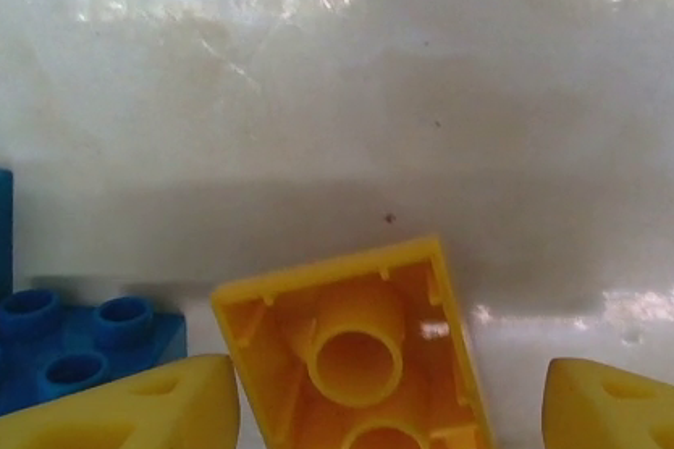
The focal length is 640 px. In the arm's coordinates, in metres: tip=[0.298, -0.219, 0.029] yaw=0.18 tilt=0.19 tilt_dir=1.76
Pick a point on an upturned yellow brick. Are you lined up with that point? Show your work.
Upturned yellow brick: pixel (372, 407)
Spot straight below the gripper: (390, 387)
Offset right in the image ≈ -0.003 m
Offset up in the image ≈ -0.003 m
Image right, in the arm's axes = (cos(yaw), sin(yaw)) = (cos(0.18), sin(0.18)) = (0.984, 0.179)
Image up, in the arm's axes = (-sin(yaw), cos(yaw)) = (-0.179, 0.984)
Move = offset right × image right + offset up × image up = -0.003 × (0.984, 0.179) + (-0.003) × (-0.179, 0.984) = (-0.002, -0.003) m
Goal = tip + move = (0.298, -0.219) + (-0.002, -0.003) = (0.296, -0.222) m
Distance to move = √((-0.002)² + (-0.003)²) = 0.004 m
Lined up (within 0.02 m)? 0.004 < 0.02, so yes
